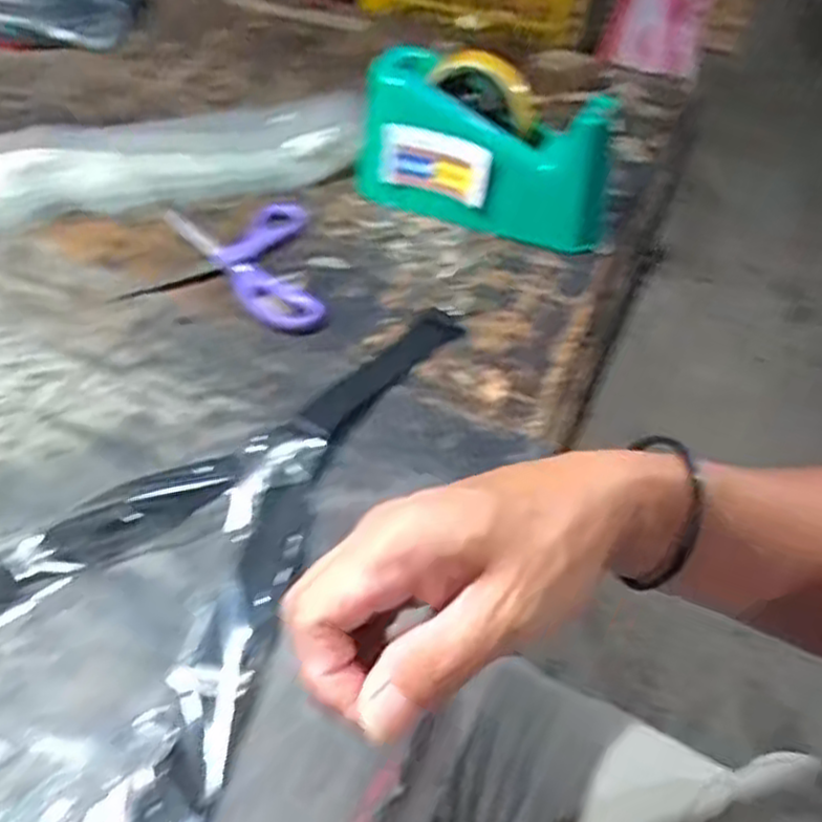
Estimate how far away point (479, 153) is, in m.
0.60
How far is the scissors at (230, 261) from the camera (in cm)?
60.3
